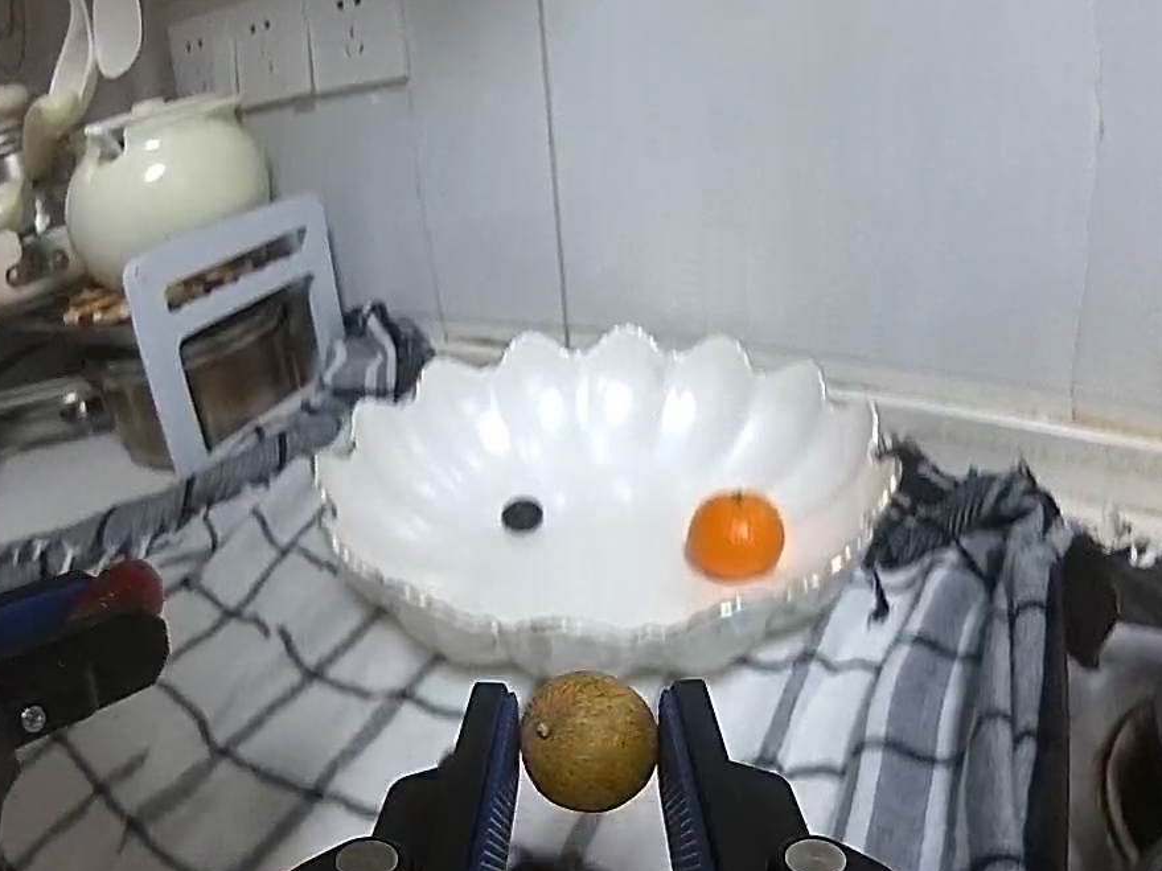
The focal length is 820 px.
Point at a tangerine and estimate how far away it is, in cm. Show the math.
Pixel: (736, 533)
Edge pixels: (685, 537), (785, 537)
Size in pixels = 785 - 685 = 100 px
Real size ≈ 4.8 cm
Depth = focal length · real size / size in pixels = 820 · 4.8 / 100 = 39.4 cm
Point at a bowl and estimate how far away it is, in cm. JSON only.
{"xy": [417, 488], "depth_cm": 44.1}
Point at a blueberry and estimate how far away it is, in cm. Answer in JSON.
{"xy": [521, 513], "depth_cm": 43.2}
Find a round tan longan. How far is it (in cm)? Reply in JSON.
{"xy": [588, 740], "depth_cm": 11.1}
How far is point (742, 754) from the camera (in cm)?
30.0
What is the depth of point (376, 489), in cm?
41.4
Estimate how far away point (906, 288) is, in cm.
44.3
